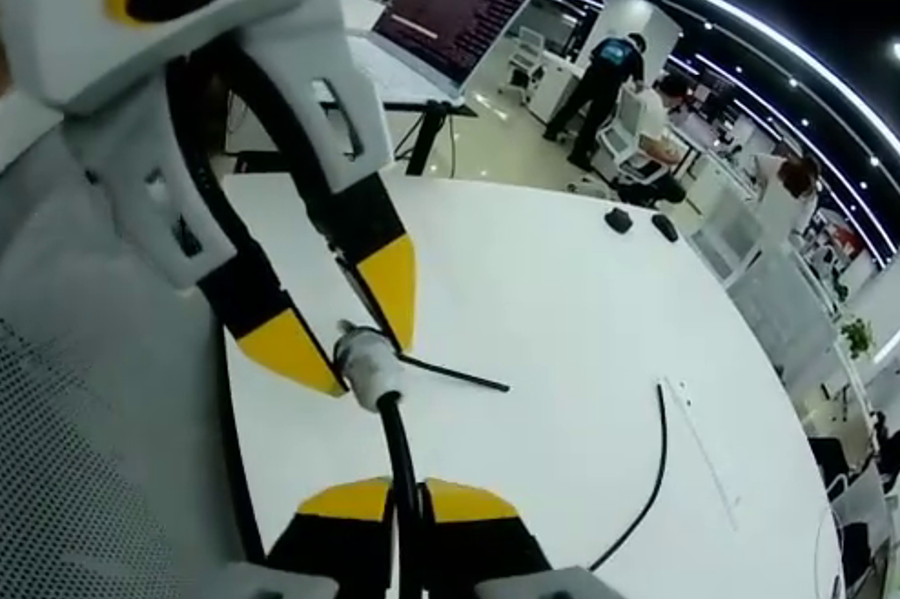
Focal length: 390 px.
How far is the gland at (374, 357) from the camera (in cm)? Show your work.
Physical size ~ 2.0 cm
Endpoints: (343, 378), (392, 346)
Size in the image = sqrt((392 - 343)**2 + (378 - 346)**2) = 59 px
Distance from the camera = focal length * physical size / size in the image = 390 * 2.0 / 59 = 13.2 cm
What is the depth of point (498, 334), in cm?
43.9
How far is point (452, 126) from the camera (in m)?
2.828
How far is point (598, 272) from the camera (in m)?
0.606
